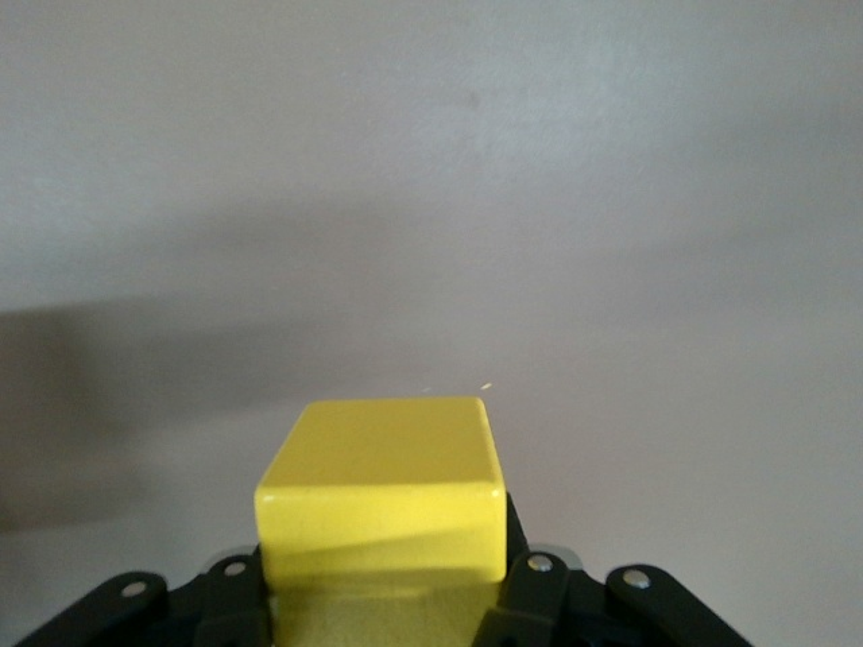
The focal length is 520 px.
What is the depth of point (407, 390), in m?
0.391
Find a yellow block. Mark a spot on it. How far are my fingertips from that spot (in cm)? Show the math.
Where the fingertips would meet: pixel (400, 515), depth ≈ 16.4 cm
Yellow block: pixel (382, 492), depth ≈ 10.2 cm
Ahead = object depth - fingertip depth = 10.2 - 16.4 = -6.2 cm
Right of the fingertips ≈ 0.1 cm
Down from the fingertips ≈ -2.7 cm
Distance = sqrt(ahead^2 + right^2 + down^2) = sqrt((-6.2)^2 + 0.1^2 + (-2.7)^2) = 6.8 cm
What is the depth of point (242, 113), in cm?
32.5
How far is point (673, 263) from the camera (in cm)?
38.1
